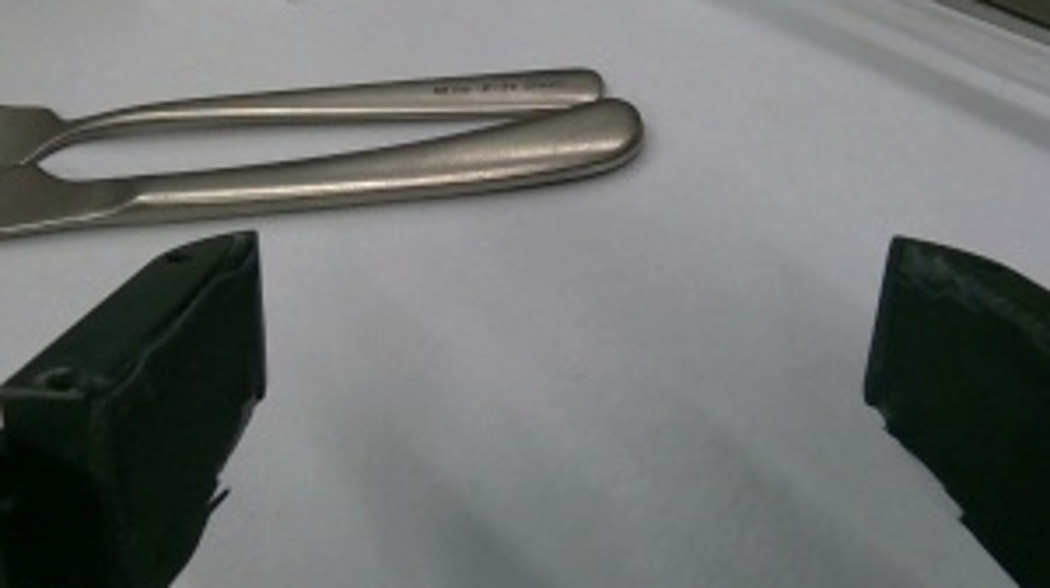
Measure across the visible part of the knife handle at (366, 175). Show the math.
Physical size ≈ 11.3 cm
Opposite edges: (109, 219), (641, 130)
Size in the image = sqrt((641 - 109)^2 + (219 - 130)^2) = 539 px
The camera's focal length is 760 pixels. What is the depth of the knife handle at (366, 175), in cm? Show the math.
Distance from the camera = focal length * physical size / size in the image = 760 * 11.3 / 539 = 15.9 cm
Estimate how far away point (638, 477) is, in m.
0.118
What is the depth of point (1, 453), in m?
0.056
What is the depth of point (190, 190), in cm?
16.1
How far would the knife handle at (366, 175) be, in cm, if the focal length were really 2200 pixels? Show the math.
Distance from the camera = focal length * physical size / size in the image = 2200 * 11.3 / 539 = 46.1 cm
